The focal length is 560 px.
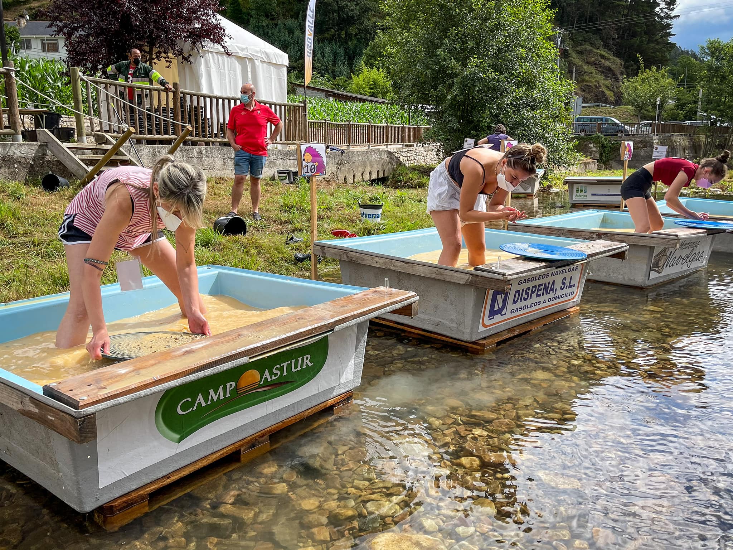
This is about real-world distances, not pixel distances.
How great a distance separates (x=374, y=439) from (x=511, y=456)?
2.42ft

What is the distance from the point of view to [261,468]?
280 centimetres

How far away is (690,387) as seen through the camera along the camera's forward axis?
3.88 meters

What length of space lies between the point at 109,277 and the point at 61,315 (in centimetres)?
177

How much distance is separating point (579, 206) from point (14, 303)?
44.6 feet

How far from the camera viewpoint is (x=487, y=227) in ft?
28.9

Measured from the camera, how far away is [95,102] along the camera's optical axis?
10.5 m

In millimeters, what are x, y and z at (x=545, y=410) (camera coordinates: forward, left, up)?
(3514, -1120, -847)

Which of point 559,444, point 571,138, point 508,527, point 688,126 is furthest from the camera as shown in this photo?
point 688,126

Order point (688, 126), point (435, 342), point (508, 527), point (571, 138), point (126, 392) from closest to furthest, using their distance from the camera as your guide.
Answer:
point (126, 392), point (508, 527), point (435, 342), point (571, 138), point (688, 126)

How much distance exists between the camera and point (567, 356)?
4441mm

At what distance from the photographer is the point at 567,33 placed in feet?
235

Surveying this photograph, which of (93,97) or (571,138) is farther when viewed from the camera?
(571,138)

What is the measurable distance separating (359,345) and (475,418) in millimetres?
824

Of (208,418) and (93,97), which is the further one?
(93,97)

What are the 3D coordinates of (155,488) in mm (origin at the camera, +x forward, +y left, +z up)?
(2422, 906, -918)

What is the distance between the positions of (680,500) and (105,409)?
2535 millimetres

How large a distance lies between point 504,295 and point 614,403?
1251mm

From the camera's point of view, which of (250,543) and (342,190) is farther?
(342,190)

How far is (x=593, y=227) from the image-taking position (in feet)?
27.3

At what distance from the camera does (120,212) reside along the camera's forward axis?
2775 millimetres

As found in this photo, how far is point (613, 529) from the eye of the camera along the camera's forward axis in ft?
7.89

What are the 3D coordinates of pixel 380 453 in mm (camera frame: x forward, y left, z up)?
(2977, -75, -943)
